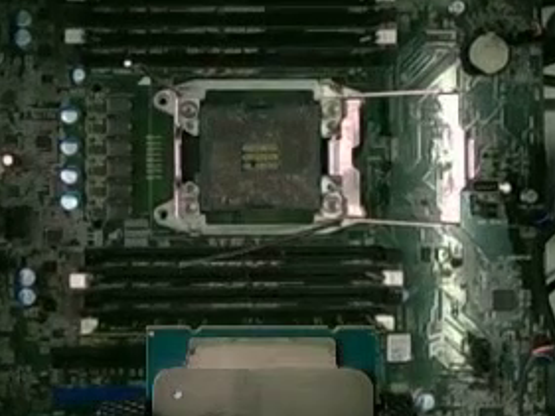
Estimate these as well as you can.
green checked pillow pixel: can't see any green checked pillow
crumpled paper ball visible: no
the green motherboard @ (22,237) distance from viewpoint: 37.3 centimetres
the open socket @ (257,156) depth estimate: 38.2 centimetres
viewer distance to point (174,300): 38.2 centimetres
